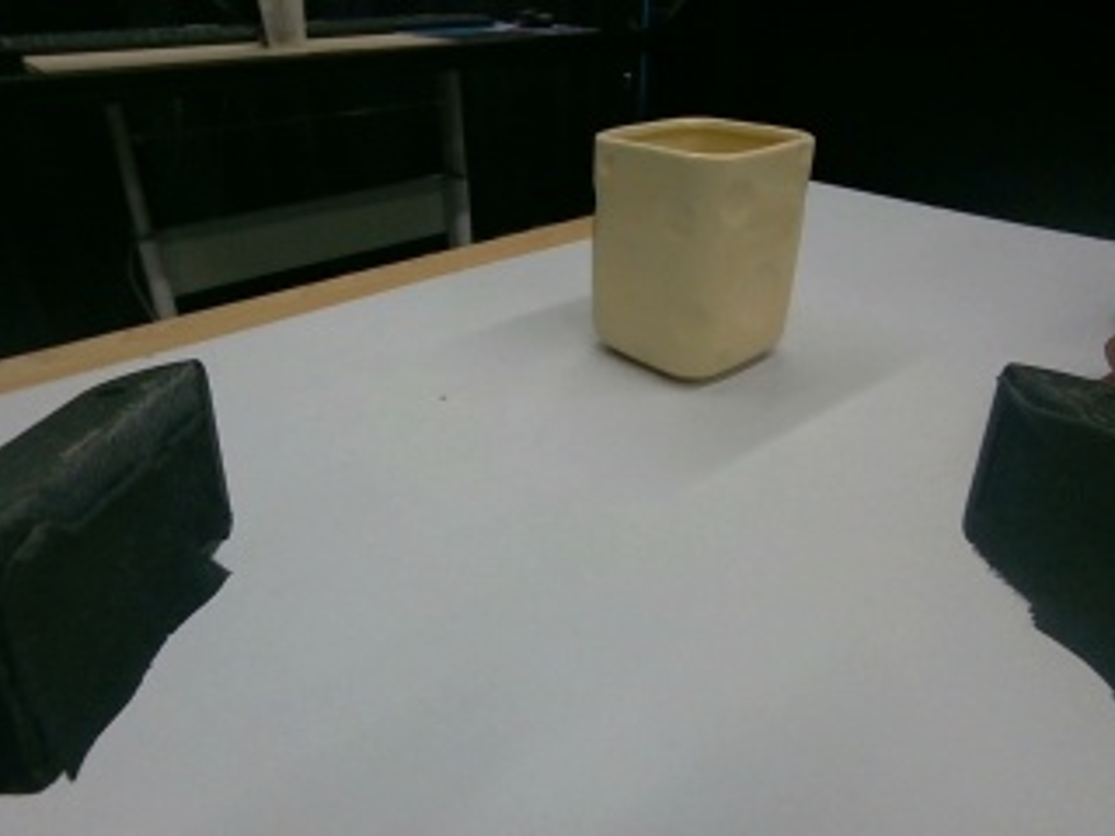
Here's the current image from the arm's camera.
Is the breadth of the cream square cup @ (698,179) smaller than 6 centimetres?
1: No
2: Yes
Answer: 1
